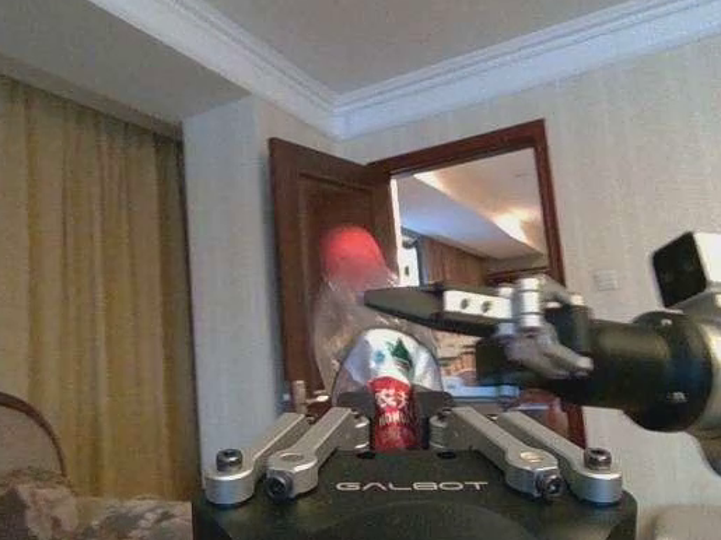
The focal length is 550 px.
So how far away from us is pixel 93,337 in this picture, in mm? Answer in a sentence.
Pixel 93,337 is at a depth of 2473 millimetres.
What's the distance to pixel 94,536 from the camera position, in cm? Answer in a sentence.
Pixel 94,536 lies at roughly 136.7 centimetres from the camera.
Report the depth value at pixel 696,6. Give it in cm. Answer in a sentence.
Along the camera's viewing axis, pixel 696,6 is 227.9 centimetres out.
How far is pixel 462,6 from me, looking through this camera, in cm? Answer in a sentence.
In camera coordinates, pixel 462,6 has a depth of 232.6 centimetres.
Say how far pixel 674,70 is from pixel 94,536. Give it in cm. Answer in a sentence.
The 3D distance between pixel 674,70 and pixel 94,536 comes to 266.9 centimetres.
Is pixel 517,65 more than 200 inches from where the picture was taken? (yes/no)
No.
